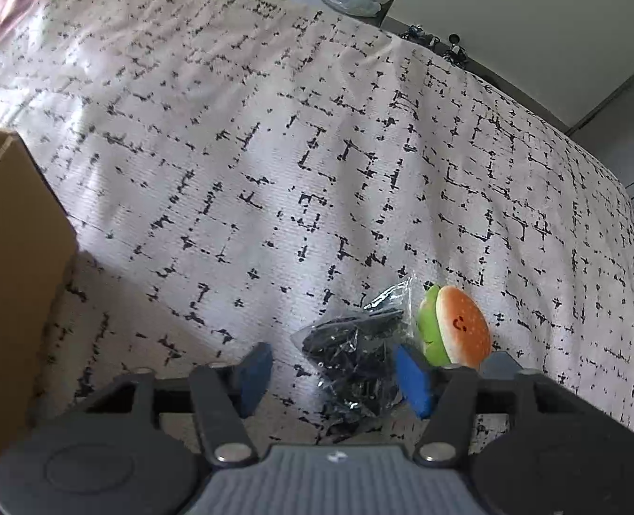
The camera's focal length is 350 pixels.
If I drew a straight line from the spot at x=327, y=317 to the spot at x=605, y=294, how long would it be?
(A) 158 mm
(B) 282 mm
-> B
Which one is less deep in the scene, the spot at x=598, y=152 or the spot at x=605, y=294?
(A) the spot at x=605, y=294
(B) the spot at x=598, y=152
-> A
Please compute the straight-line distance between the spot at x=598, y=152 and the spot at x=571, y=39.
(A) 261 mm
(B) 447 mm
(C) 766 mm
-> B
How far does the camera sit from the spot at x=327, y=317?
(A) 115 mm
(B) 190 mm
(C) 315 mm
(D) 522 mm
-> B
